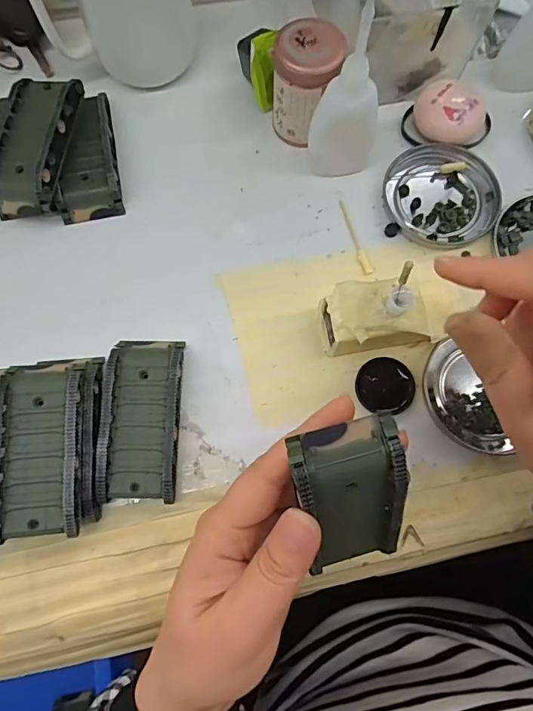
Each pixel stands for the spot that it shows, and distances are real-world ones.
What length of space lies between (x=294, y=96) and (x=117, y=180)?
0.131 meters

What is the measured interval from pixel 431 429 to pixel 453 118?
0.708ft

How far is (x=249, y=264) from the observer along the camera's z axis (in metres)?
0.313

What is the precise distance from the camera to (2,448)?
253 mm

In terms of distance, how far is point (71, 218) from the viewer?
0.320 metres

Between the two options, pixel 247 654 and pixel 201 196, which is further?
pixel 201 196

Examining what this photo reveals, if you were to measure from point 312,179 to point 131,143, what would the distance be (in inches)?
5.33

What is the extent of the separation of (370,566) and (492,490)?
86 mm

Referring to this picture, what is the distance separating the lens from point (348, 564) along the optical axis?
262 mm

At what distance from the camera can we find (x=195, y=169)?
33.2 cm

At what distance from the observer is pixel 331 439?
0.577 feet

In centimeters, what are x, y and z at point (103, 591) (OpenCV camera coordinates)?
(-9.0, 13.0, 25.3)

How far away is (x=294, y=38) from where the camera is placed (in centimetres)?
28.3

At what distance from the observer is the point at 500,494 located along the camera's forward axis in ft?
0.894

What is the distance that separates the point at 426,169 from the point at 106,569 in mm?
334

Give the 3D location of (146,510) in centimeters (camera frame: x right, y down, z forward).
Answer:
(-7.1, 9.1, 27.0)

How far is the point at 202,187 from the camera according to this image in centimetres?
32.8

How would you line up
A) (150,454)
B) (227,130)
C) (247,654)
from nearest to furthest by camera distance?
1. (247,654)
2. (150,454)
3. (227,130)

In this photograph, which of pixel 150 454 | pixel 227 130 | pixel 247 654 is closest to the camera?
pixel 247 654

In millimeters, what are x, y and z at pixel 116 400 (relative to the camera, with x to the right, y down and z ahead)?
(-90, 27, 276)

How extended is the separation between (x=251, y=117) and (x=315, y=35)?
7.6cm

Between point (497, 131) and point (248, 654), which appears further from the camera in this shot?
point (497, 131)

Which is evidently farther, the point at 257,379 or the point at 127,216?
the point at 127,216
